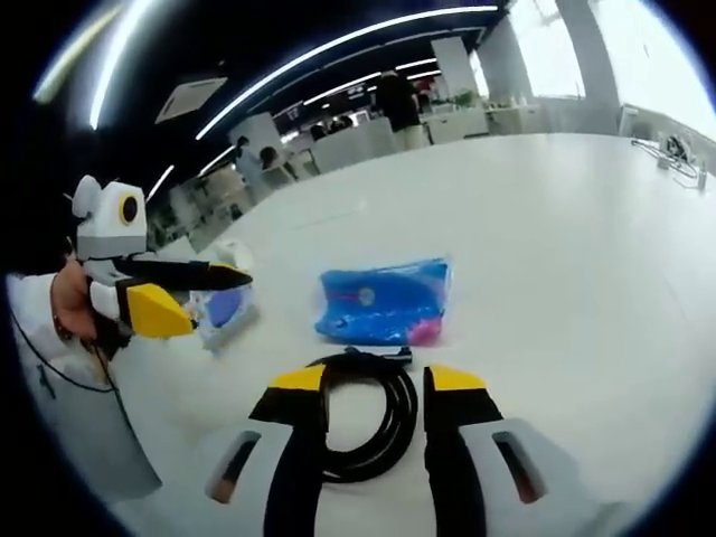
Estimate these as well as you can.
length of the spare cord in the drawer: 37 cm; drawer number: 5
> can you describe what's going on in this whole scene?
a gripper with yellow-tipped fingers is reaching over a black coiled cable on a big white table, with a shiny blue packet just beyond it. on the left, a hand holds another gripper with black and yellow fingers near a small packet. behind the table there's an office-like room with people, long ceiling lights and bright windows.
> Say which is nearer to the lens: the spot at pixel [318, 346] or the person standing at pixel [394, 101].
Going with the spot at pixel [318, 346].
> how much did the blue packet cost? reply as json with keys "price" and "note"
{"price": null, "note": "can't tell the price from the photo"}
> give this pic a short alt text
gripper over items on a white office table
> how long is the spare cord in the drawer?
the spare cord is 37 cm long.
